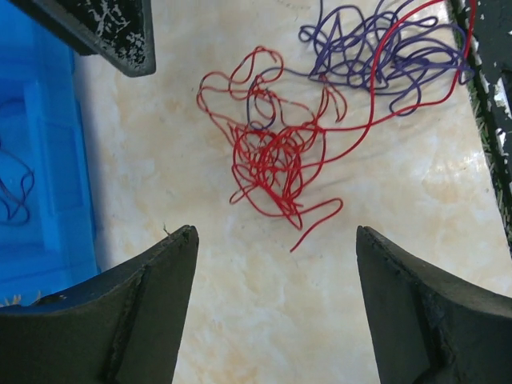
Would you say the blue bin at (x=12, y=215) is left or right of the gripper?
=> From what I can see, left.
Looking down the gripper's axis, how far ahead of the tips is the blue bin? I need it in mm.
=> Close to 119mm.
